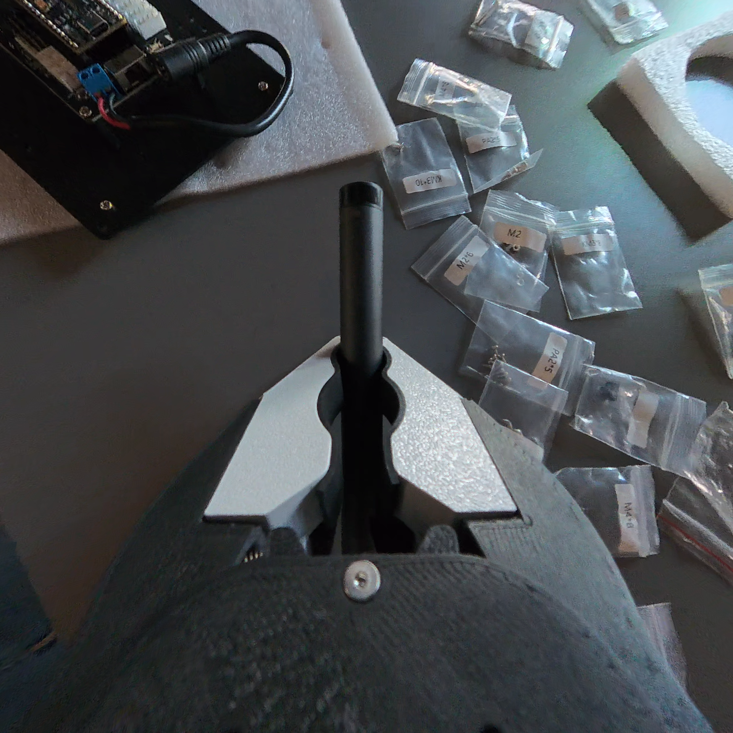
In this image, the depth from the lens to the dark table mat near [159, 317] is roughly 15.2 centimetres.
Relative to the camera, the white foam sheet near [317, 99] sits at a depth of 17.8 centimetres.
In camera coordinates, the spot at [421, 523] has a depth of 7.0 centimetres.
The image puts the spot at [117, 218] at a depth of 14.8 centimetres.
